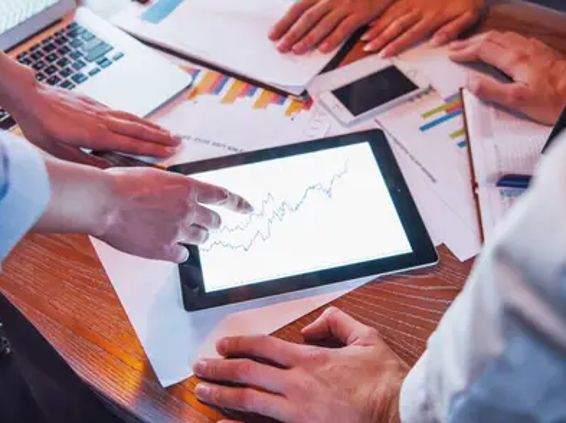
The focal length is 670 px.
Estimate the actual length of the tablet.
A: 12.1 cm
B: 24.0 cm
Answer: B
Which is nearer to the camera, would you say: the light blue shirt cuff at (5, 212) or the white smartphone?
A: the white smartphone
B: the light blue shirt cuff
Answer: B
